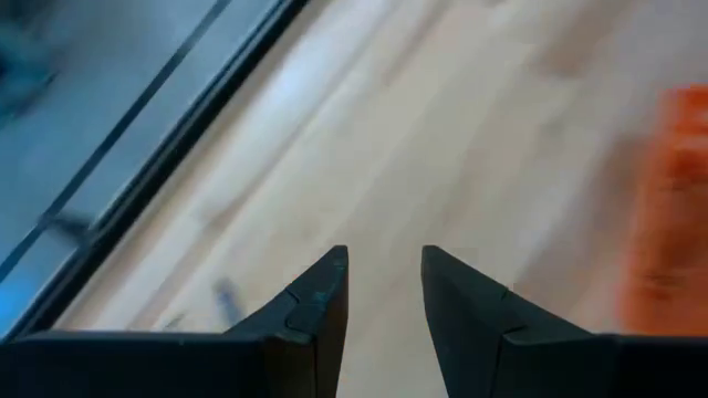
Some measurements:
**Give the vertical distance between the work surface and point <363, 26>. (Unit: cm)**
0.0 cm

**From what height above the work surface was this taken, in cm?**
28.1 cm

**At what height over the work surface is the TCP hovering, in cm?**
17.1 cm

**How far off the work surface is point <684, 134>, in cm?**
2.4 cm

